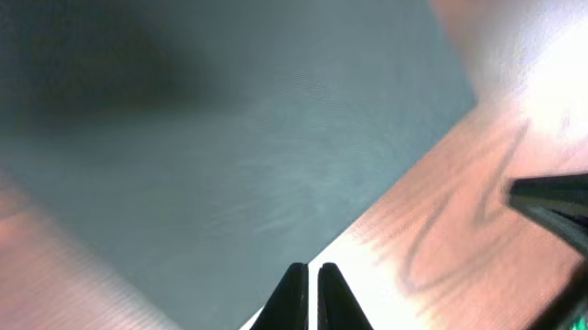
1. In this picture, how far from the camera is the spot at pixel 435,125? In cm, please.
Somewhere near 29.6 cm.
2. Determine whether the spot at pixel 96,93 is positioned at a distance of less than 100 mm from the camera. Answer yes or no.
No.
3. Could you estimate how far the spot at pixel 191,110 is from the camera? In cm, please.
About 23.5 cm.
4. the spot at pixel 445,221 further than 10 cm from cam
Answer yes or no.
Yes.
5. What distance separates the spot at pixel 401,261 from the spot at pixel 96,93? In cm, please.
Best guess: 26.5 cm.
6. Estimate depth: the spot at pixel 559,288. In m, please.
Close to 0.383 m.
